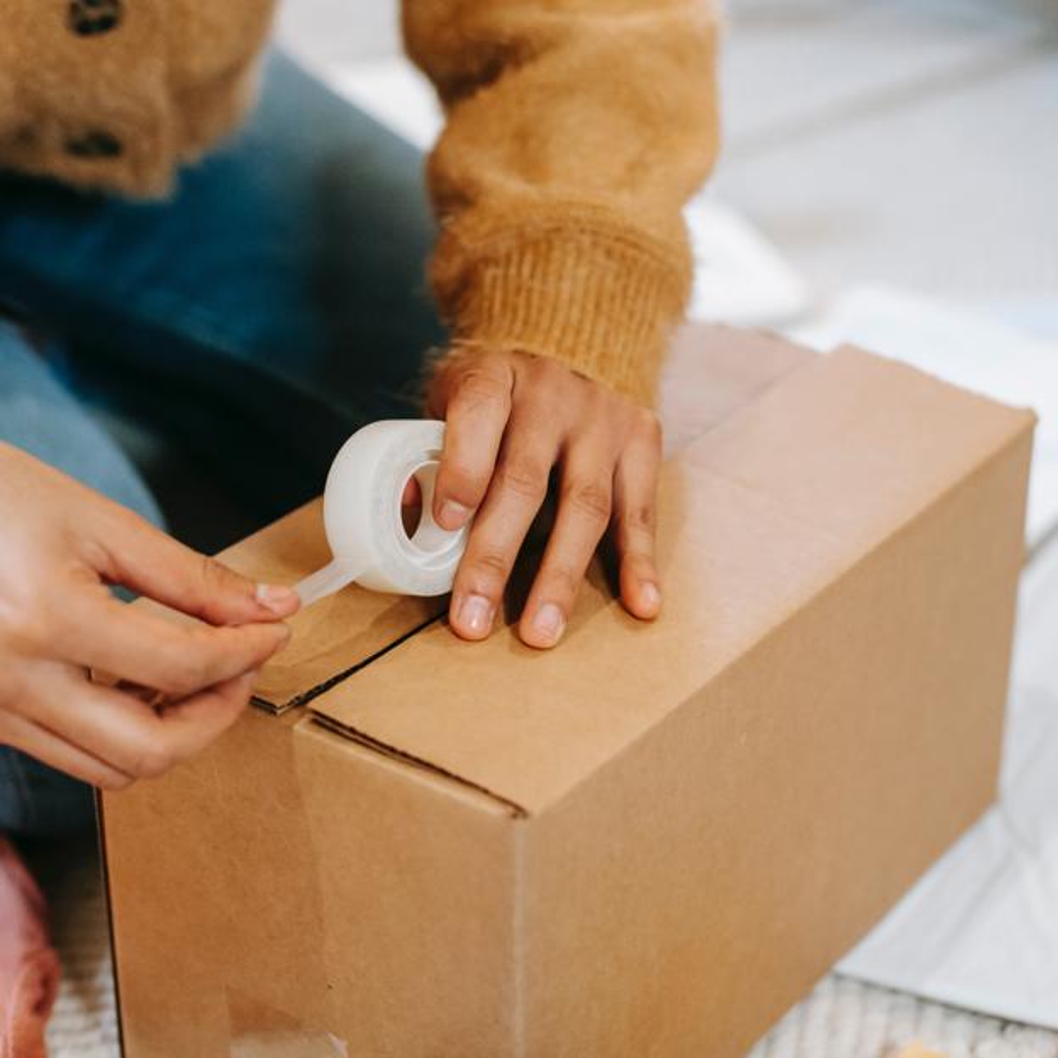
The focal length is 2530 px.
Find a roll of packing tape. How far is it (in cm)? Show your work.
Position in the image: (380, 514)
Endpoints: (375, 590), (397, 419)
Span in the image = √((397 − 375)² + (590 − 419)²) = 172 px
True span ≈ 6.1 cm
Distance from the camera = focal length × true span / span in the image = 2530 × 6.1 / 172 = 89.7 cm
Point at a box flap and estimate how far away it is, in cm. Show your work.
Position in the image: (714, 579)
Endpoints: (404, 757), (974, 395)
Span in the image = √((974 − 404)² + (757 − 395)²) = 675 px
True span ≈ 24.9 cm
Distance from the camera = focal length × true span / span in the image = 2530 × 24.9 / 675 = 93.3 cm
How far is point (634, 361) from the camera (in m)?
1.009
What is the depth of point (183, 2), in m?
1.105
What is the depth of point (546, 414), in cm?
95.2
